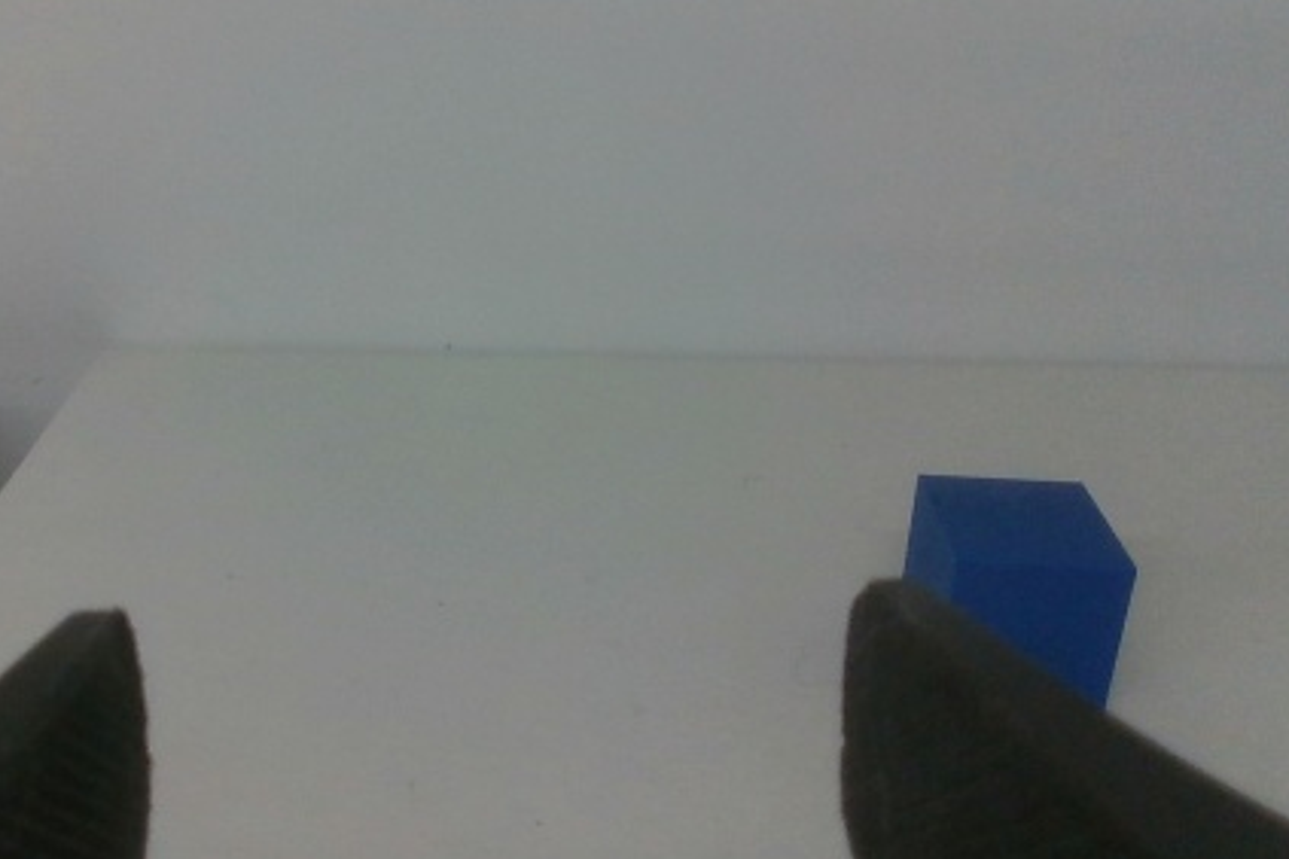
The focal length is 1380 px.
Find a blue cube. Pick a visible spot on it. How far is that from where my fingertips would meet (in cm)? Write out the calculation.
Where the fingertips would meet: at (521, 682), depth ≈ 11.9 cm
Blue cube: at (1016, 546), depth ≈ 39.5 cm
Ahead = object depth - fingertip depth = 39.5 - 11.9 = 27.6 cm
Right of the fingertips ≈ 15.0 cm
Down from the fingertips ≈ 2.7 cm
Straight-line distance = √(ahead² + right² + down²) = √(27.6² + 15.0² + 2.7²) = 31.5 cm
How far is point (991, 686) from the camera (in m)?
0.09
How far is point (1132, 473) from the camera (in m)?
0.55
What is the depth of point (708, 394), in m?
0.63
